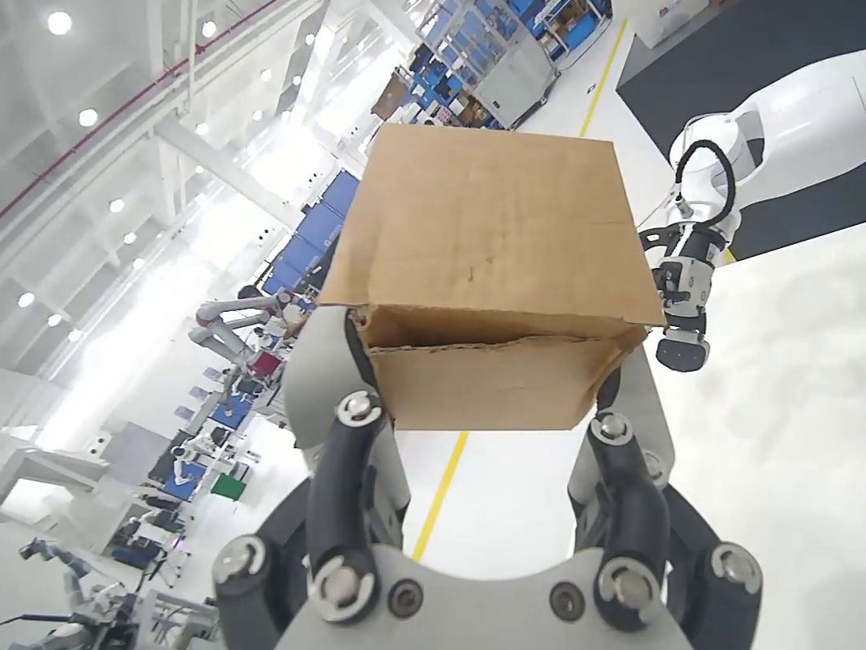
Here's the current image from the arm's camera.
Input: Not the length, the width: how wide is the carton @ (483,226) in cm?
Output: Around 7.9 cm across.
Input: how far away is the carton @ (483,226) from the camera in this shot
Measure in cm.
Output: 10.0 cm.
